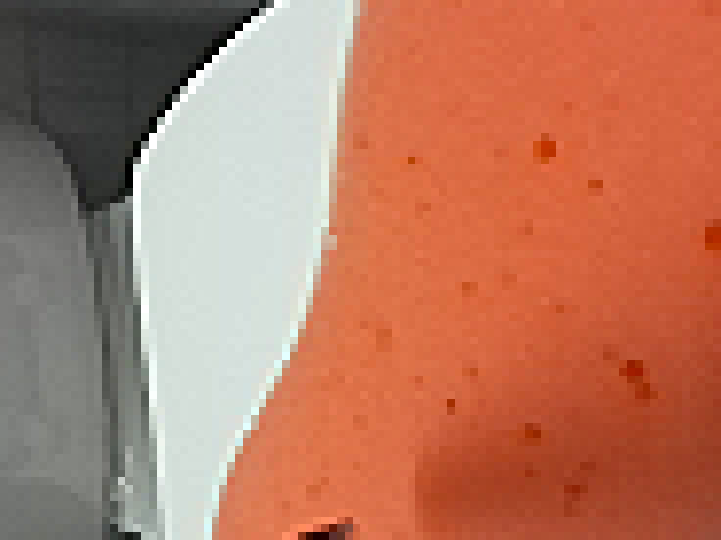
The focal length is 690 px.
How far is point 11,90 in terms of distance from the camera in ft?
1.922

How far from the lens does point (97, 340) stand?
46.3 centimetres

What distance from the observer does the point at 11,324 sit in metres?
0.436

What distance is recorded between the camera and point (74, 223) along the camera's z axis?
46.3 centimetres

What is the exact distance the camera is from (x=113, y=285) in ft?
1.531

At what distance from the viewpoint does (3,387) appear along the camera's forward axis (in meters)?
0.433

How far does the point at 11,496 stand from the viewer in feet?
1.440

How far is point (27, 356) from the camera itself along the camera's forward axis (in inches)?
17.32
